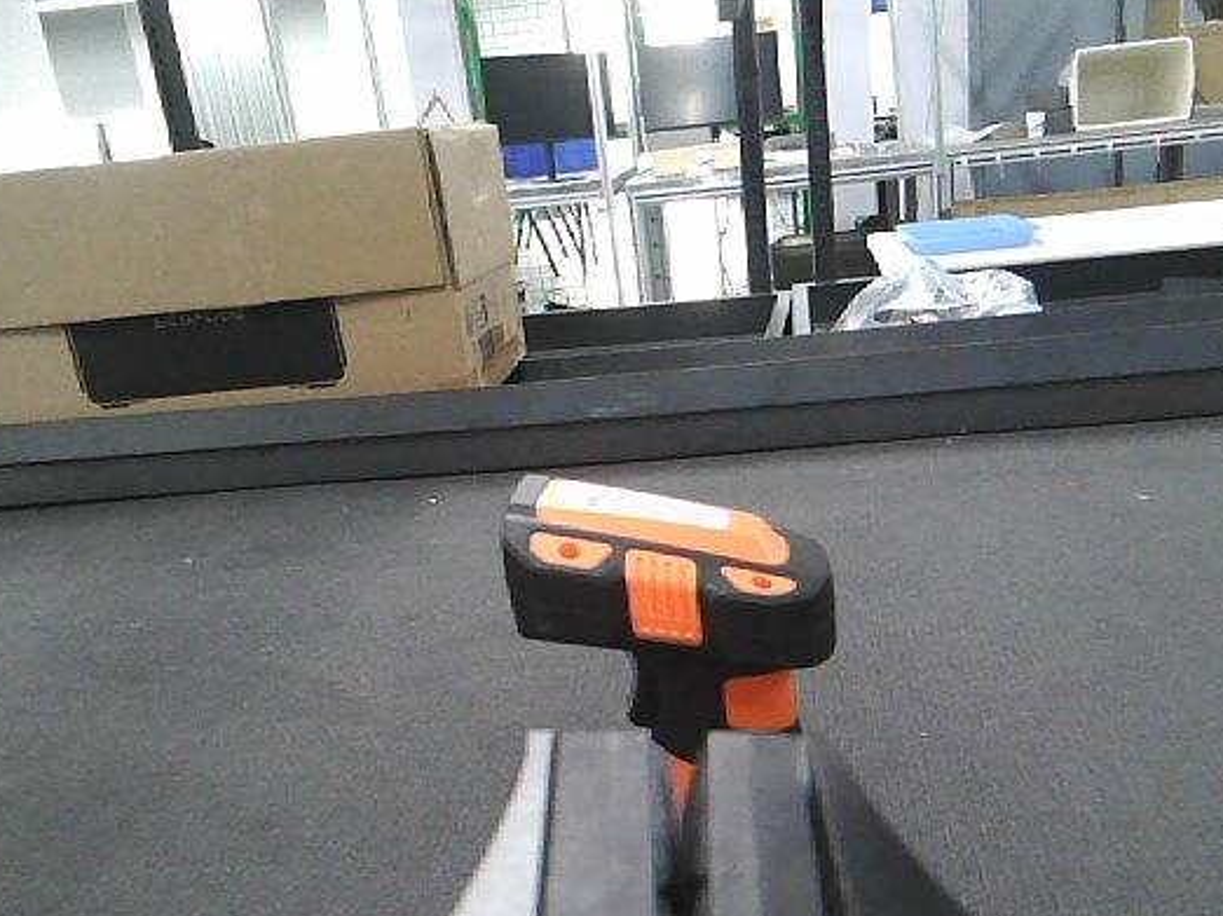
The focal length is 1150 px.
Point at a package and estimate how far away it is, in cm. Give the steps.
Pixel: (340, 265)
Edge pixels: (210, 150), (234, 404)
Size in pixels = √((234 − 210)² + (404 − 150)²) = 255 px
Physical size ≈ 22.6 cm
Distance = focal length × physical size / size in pixels = 1150 × 22.6 / 255 = 101.9 cm
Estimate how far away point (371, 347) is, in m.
1.050
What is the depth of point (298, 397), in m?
1.065
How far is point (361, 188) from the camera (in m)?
0.993
